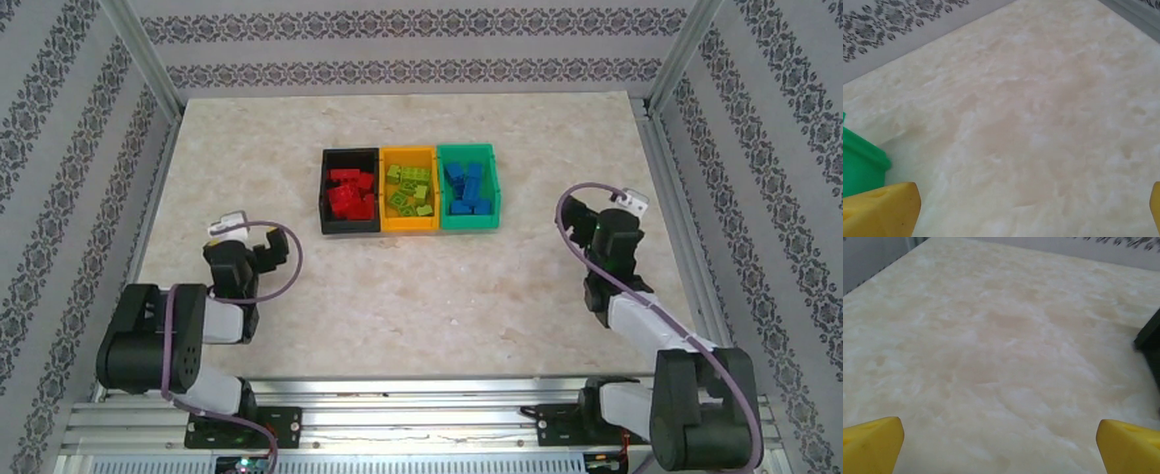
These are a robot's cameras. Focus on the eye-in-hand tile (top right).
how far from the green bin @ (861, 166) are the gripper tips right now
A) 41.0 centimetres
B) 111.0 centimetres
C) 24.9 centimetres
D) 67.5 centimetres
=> C)
